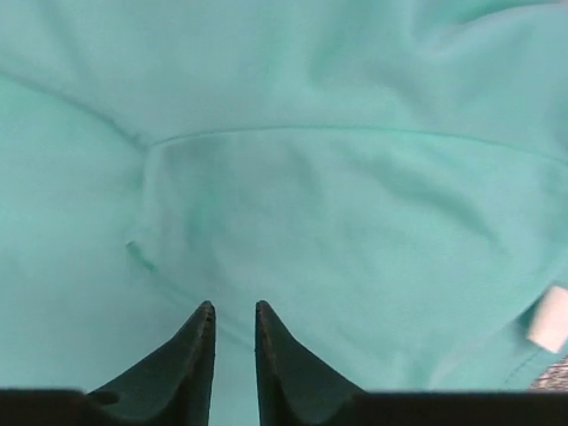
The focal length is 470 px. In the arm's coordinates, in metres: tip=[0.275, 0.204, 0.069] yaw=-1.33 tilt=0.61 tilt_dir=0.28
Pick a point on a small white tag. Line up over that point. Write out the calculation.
Small white tag: at (561, 311)
Spot straight below the gripper: (239, 261)
Offset right in the image ≈ 0.145 m
Offset up in the image ≈ -0.022 m
Image right, in the arm's axes = (cos(yaw), sin(yaw)) = (cos(-1.33), sin(-1.33)) = (0.238, -0.971)
Image up, in the arm's axes = (-sin(yaw), cos(yaw)) = (0.971, 0.238)
Move = offset right · image right + offset up · image up = 0.145 · (0.238, -0.971) + (-0.022) · (0.971, 0.238) = (0.013, -0.146) m
Goal = tip + move = (0.275, 0.204) + (0.013, -0.146) = (0.288, 0.058) m
Distance to move = √(0.013² + (-0.146)²) = 0.147 m
Lined up already (within 0.02 m)? 0.147 ≥ 0.02, so no
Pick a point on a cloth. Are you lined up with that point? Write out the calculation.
Cloth: at (107, 145)
Spot straight below the gripper: (239, 261)
Offset right in the image ≈ -0.053 m
Offset up in the image ≈ 0.049 m
Image right, in the arm's axes = (cos(yaw), sin(yaw)) = (cos(-1.33), sin(-1.33)) = (0.238, -0.971)
Image up, in the arm's axes = (-sin(yaw), cos(yaw)) = (0.971, 0.238)
Move = offset right · image right + offset up · image up = -0.053 · (0.238, -0.971) + 0.049 · (0.971, 0.238) = (0.035, 0.063) m
Goal = tip + move = (0.275, 0.204) + (0.035, 0.063) = (0.310, 0.267) m
Distance to move = √(0.035² + 0.063²) = 0.072 m
Lined up (within 0.02 m)? 0.072 ≥ 0.02, so no
